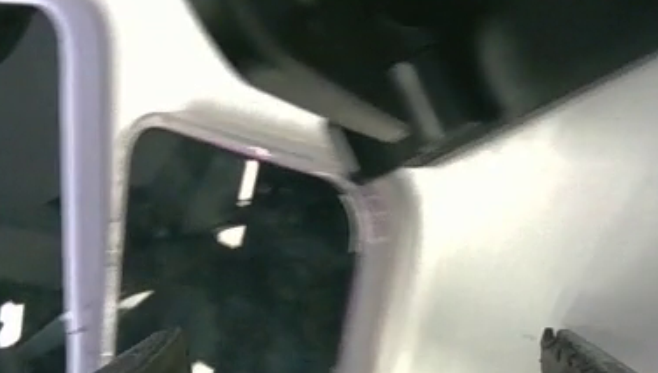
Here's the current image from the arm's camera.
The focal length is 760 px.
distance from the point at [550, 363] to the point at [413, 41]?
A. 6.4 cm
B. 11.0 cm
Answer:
A.
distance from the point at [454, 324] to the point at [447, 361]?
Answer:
0.9 cm
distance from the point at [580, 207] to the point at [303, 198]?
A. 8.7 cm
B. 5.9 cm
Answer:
B.
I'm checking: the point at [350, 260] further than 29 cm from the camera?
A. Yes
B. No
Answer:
B.
